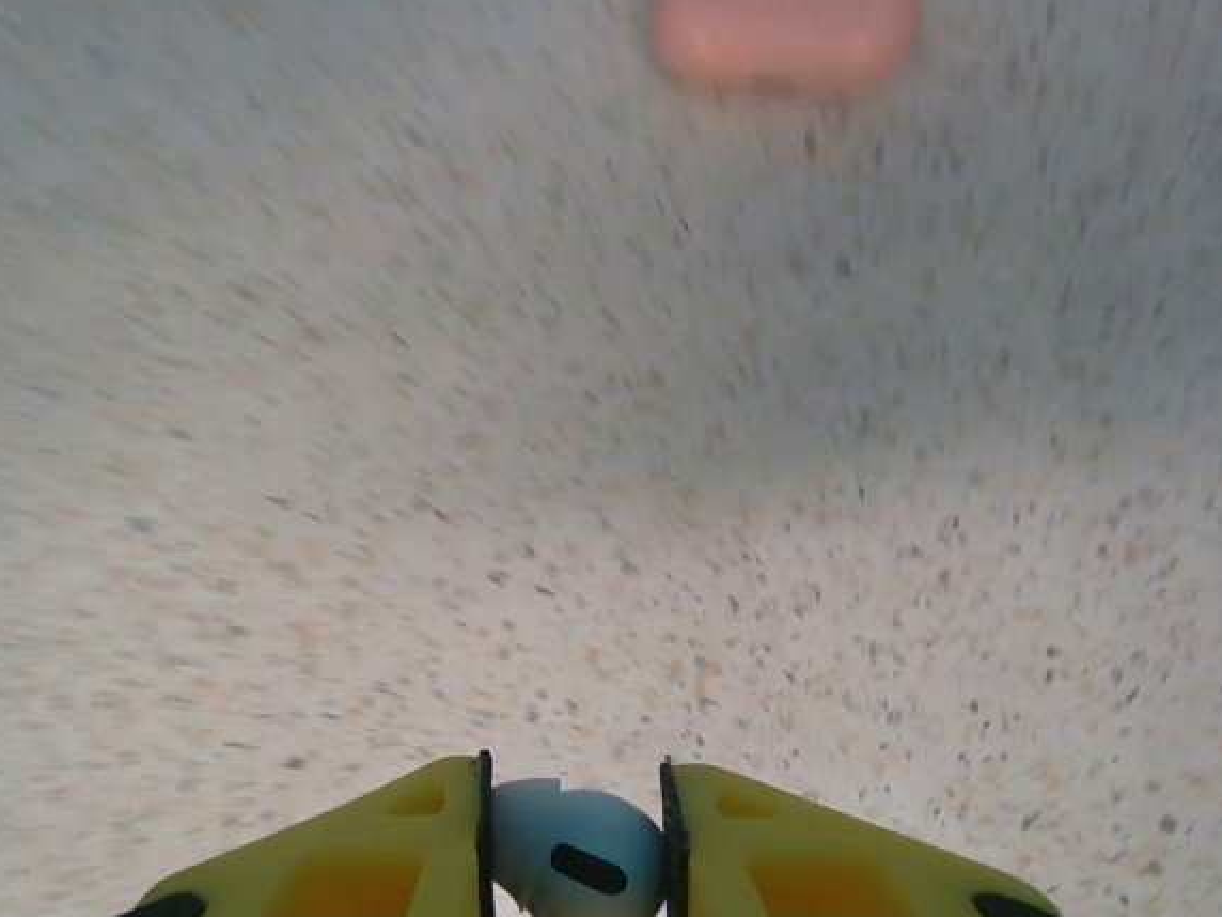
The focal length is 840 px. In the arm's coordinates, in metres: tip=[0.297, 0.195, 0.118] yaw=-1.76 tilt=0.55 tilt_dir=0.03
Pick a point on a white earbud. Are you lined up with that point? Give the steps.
White earbud: pixel (580, 864)
Spot straight below the gripper: (583, 808)
Error right in the picture ≈ 0.001 m
Error up in the picture ≈ -0.003 m
Picture right, in the arm's axes = (cos(yaw), sin(yaw)) = (cos(-1.76), sin(-1.76)) = (-0.188, -0.982)
Picture up, in the arm's axes = (-sin(yaw), cos(yaw)) = (0.982, -0.188)
Move = error right × picture right + error up × picture up = 0.001 × (-0.188, -0.982) + (-0.003) × (0.982, -0.188) = (-0.003, 0.000) m
Target = tip + move = (0.297, 0.195) + (-0.003, 0.000) = (0.294, 0.195) m
Length of the move = √((-0.003)² + 0.000²) = 0.003 m
Lined up (within 0.02 m)? 0.003 < 0.02, so yes
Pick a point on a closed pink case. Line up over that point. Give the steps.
Closed pink case: pixel (787, 24)
Spot straight below the gripper: (583, 808)
Error right in the picture ≈ 0.036 m
Error up in the picture ≈ 0.144 m
Picture right, in the arm's axes = (cos(yaw), sin(yaw)) = (cos(-1.76), sin(-1.76)) = (-0.188, -0.982)
Picture up, in the arm's axes = (-sin(yaw), cos(yaw)) = (0.982, -0.188)
Move = error right × picture right + error up × picture up = 0.036 × (-0.188, -0.982) + 0.144 × (0.982, -0.188) = (0.135, -0.062) m
Target = tip + move = (0.297, 0.195) + (0.135, -0.062) = (0.432, 0.133) m
Length of the move = √(0.135² + (-0.062)²) = 0.149 m
Lined up before the move (within 0.02 m)? 0.149 ≥ 0.02, so no
